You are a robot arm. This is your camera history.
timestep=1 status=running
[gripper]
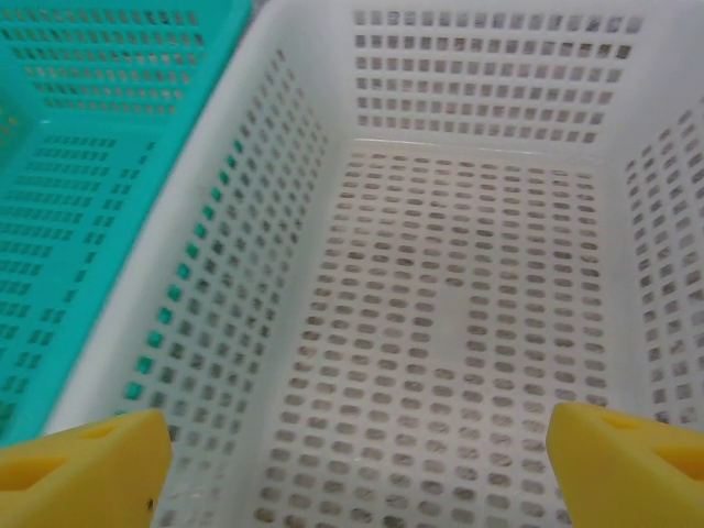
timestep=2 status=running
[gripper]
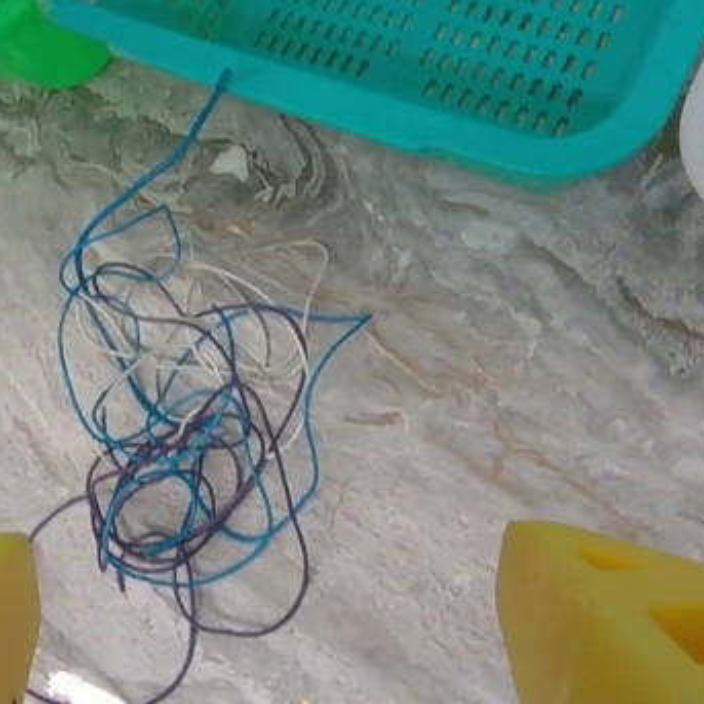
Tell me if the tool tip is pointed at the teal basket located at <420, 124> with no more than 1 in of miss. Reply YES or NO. NO
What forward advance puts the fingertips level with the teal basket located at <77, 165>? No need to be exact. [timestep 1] 11 in
